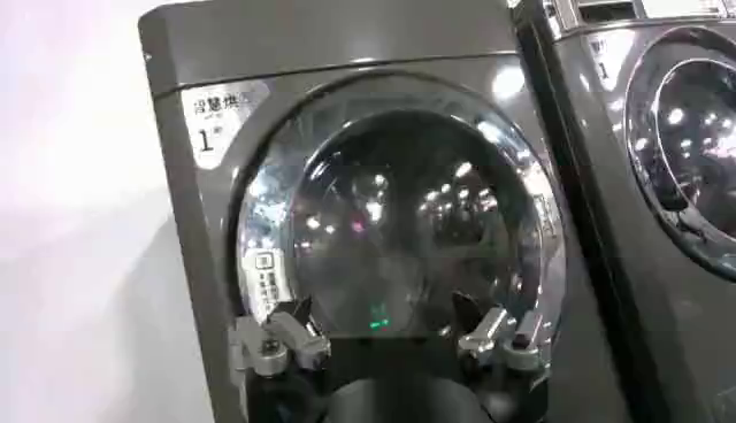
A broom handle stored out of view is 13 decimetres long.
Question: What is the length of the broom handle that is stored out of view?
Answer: The broom handle is 13 decimetres long.

Question: Assess if the surface at [123, 41] is at a larger distance from the camera than the surface at [662, 348]. Answer yes or no.
Answer: Yes

Question: Is the surface at [151, 50] out past 100 centimetres from the camera? Answer yes or no.
Answer: No

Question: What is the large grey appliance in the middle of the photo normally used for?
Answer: It is normally used for doing laundry, such as drying clothes.

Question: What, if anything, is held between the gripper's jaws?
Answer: The gripper's jaws are open and hold nothing.

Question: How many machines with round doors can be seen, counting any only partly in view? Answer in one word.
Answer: Two

